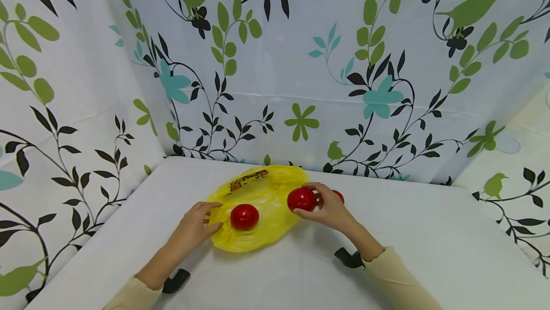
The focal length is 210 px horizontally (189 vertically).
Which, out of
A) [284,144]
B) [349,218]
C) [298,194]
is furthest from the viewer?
[284,144]

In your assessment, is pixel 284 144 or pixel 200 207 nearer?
pixel 200 207

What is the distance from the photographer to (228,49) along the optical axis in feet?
1.623

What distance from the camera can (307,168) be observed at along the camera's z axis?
711mm

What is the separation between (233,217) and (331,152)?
37.6 cm

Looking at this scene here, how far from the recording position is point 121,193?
0.542 m

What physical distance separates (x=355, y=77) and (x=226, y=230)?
0.521m

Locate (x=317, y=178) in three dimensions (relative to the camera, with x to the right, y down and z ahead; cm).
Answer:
(13.7, 9.4, 74.2)

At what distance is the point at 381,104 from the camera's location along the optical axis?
0.568m

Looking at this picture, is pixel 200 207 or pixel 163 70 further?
pixel 163 70

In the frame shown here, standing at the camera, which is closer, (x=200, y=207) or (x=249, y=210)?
(x=200, y=207)

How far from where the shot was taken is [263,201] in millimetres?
571

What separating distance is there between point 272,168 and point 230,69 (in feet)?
1.002

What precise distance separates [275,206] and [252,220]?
0.090 metres

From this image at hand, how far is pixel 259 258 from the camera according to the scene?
447 mm

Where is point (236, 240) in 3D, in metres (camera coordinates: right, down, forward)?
(-0.095, 0.215, 0.467)

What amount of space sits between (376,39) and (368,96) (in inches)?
5.67

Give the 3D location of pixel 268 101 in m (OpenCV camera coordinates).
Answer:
(-0.029, -0.164, 0.576)

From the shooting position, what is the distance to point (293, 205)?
459mm

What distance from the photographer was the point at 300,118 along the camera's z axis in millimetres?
608

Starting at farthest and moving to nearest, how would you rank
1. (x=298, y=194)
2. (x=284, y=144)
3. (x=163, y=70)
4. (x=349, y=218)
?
1. (x=284, y=144)
2. (x=163, y=70)
3. (x=298, y=194)
4. (x=349, y=218)

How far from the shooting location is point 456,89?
1.704 feet

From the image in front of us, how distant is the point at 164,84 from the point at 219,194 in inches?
14.42
